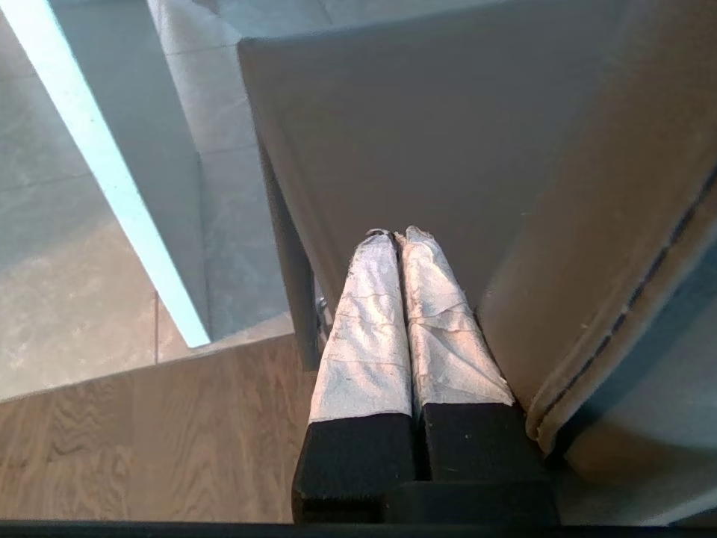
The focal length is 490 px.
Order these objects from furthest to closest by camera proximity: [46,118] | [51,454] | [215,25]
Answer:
[215,25] → [46,118] → [51,454]

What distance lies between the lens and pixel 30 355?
2.834 feet

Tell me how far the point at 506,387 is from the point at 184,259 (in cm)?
77.7

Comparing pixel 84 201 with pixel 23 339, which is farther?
pixel 84 201

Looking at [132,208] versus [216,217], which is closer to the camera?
[132,208]

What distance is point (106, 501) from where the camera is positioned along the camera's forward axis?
699 mm

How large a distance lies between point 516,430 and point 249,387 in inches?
31.61

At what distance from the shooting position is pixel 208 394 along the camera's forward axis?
82.0 centimetres

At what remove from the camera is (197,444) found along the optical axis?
2.489 feet

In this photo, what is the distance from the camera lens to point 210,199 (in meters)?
1.172

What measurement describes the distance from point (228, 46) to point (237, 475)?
1541 mm

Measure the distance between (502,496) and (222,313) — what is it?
3.008 ft

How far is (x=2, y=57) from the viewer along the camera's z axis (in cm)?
168.0

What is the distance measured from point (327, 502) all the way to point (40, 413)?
913 millimetres

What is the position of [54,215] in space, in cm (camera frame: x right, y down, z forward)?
(-71.1, -12.5, 112.6)

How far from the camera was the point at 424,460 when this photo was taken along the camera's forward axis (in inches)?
2.94

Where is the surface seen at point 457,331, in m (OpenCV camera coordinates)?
(0.019, 0.012, 0.095)

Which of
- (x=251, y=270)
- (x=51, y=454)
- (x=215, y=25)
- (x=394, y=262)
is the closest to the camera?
(x=394, y=262)

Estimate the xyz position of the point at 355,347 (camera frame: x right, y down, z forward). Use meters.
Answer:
(-0.001, 0.015, 0.092)

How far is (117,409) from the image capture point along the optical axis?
0.795 meters

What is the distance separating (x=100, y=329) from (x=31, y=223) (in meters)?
0.402

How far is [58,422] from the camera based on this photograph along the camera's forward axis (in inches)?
30.65
